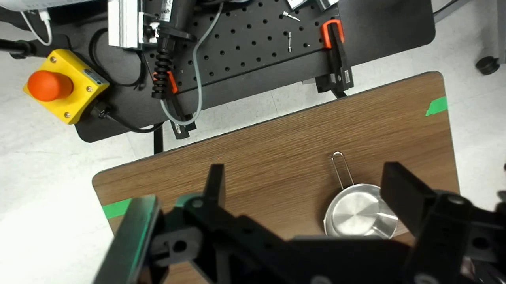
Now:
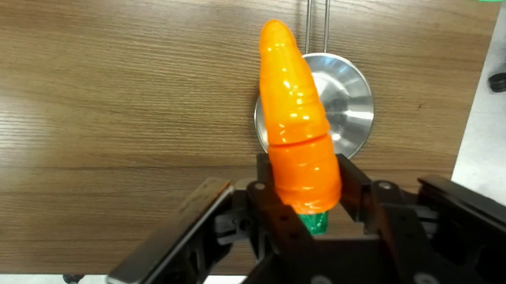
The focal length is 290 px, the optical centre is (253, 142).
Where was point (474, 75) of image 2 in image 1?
[450, 154]
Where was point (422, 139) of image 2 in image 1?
hidden
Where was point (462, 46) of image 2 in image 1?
[434, 141]
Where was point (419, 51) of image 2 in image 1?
[408, 154]
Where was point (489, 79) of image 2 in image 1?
[475, 67]
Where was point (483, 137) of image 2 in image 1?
[491, 113]
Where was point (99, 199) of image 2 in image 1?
out of view
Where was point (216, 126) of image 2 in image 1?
hidden
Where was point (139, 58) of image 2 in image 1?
hidden
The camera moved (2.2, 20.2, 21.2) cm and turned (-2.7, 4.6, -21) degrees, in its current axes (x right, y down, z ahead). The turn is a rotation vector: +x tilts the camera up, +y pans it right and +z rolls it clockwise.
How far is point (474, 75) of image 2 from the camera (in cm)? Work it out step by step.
In image 1: (450, 154)
Lens distortion: small
With the camera's turn undone = (450, 154) rotated by (2.7, -4.6, 21) degrees = (403, 202)
Shift in y = 202 - 75 = 127 px
Pixels from centre = 202 - 142 = 60 px
Depth = (focal length * move down - pixels from centre * move ahead) / shift = (290 * 20.2 - 60 * 21.2) / 127 = (5858 - 1272) / 127 = 4586 / 127 = 36.1 cm
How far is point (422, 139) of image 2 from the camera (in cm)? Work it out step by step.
In image 1: hidden, so can't triangulate
Estimated depth: about 38.0 cm
